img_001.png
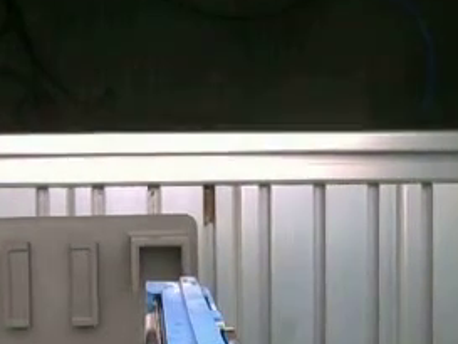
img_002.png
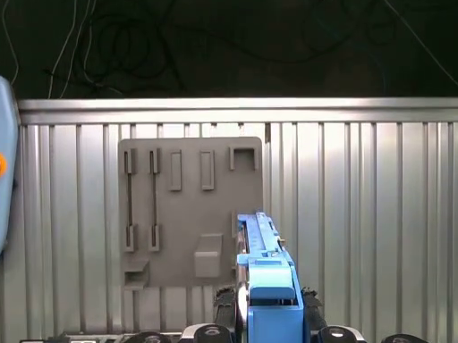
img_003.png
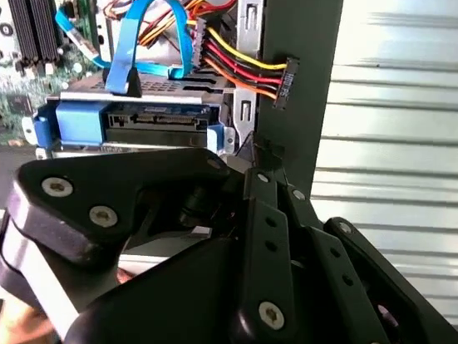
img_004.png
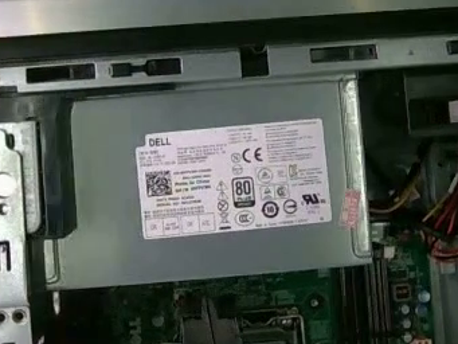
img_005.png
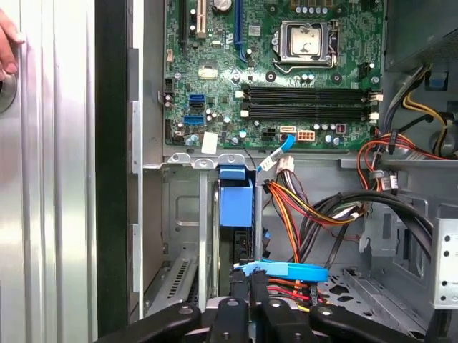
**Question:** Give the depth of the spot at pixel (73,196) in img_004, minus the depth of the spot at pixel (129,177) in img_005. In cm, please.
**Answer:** 3.6 centimeters

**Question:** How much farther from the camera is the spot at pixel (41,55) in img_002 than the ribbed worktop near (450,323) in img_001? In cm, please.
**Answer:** 86.3 centimeters

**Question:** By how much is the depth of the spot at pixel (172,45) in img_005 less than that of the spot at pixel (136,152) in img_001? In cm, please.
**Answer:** 15.0 centimeters

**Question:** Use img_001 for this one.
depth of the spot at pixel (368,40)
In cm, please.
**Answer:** 137.0 centimeters

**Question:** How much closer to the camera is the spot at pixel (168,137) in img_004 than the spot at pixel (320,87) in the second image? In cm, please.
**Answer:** 113.6 centimeters

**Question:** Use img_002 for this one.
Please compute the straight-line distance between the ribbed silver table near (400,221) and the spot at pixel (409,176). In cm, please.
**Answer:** 6.9 centimeters

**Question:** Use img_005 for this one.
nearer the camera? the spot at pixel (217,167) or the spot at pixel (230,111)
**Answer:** the spot at pixel (217,167)

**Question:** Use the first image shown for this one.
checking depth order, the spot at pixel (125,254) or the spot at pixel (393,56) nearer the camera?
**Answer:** the spot at pixel (125,254)

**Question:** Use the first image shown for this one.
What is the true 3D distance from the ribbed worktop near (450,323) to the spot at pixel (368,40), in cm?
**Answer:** 94.8 centimeters

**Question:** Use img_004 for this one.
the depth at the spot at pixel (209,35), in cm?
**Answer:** 20.5 centimeters

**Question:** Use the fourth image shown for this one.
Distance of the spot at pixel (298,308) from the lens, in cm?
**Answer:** 37.1 centimeters

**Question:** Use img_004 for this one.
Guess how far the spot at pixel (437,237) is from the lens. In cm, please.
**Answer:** 34.5 centimeters

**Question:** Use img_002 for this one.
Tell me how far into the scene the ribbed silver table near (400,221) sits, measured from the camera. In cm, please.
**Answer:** 52.7 centimeters

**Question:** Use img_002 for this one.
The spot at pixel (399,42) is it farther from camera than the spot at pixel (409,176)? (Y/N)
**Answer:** Y

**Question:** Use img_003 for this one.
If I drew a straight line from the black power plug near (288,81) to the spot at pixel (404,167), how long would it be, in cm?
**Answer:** 29.2 centimeters

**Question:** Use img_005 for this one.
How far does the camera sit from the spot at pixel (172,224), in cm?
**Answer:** 34.7 centimeters

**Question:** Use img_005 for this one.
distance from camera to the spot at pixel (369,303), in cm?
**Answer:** 27.1 centimeters

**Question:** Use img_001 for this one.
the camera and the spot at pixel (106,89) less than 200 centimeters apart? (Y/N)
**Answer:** Y

